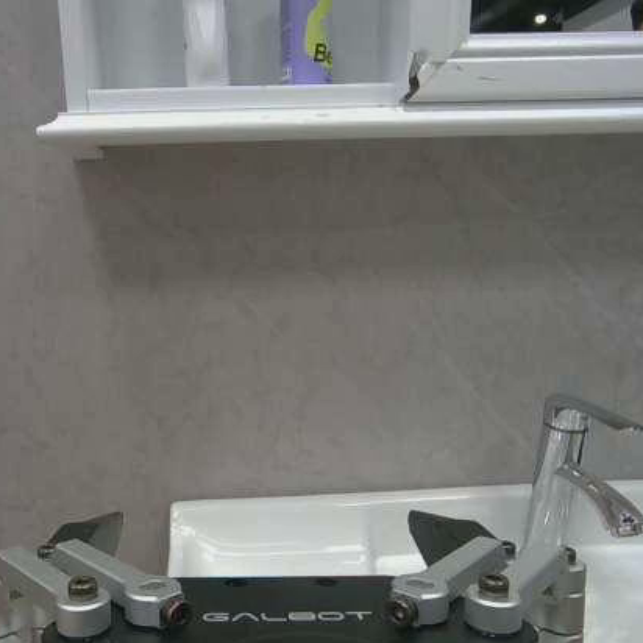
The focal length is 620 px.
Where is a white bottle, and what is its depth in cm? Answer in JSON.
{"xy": [206, 35], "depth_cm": 50.4}
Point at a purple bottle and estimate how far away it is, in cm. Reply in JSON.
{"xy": [306, 58], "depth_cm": 51.7}
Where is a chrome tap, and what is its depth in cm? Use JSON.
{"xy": [561, 475], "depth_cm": 60.4}
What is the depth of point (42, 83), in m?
0.588
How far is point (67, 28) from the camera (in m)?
0.488
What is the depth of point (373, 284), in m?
0.643
